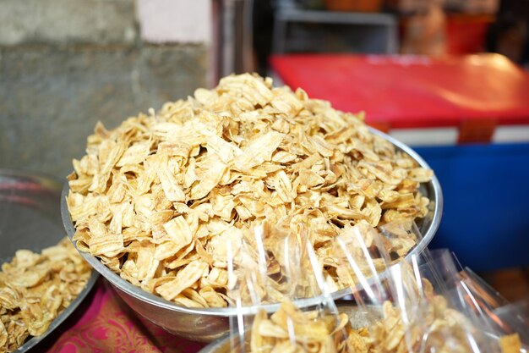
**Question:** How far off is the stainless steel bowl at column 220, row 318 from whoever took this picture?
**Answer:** roughly 0.804 m

